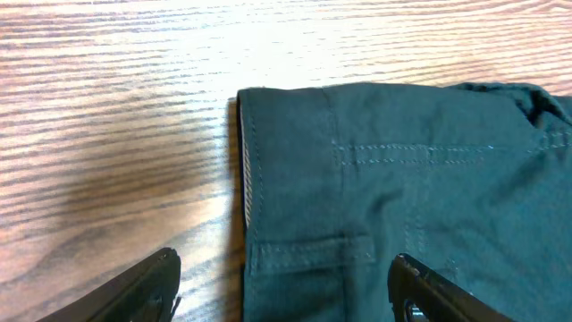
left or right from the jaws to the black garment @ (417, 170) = right
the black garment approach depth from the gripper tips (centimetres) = 5.6
